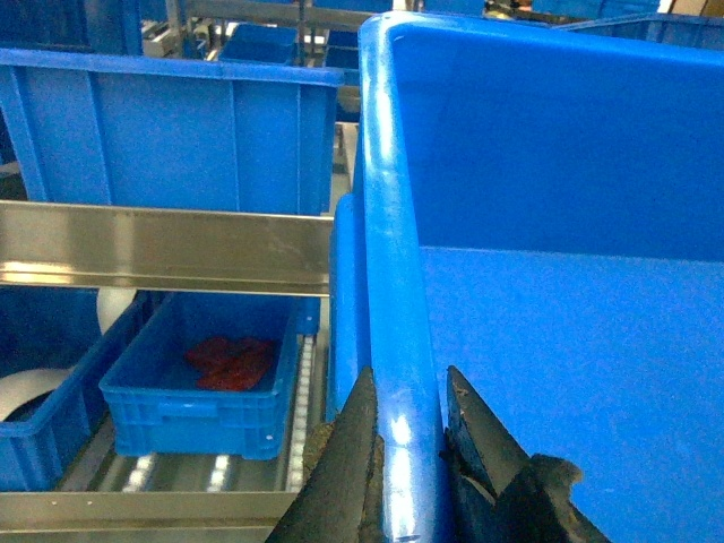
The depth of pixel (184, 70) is 16.5 in.
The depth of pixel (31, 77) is 16.7 in.
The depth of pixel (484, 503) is 2.7 in.
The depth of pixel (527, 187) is 11.7 in.
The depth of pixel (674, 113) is 9.7 in.
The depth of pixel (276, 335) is 42.8 in.
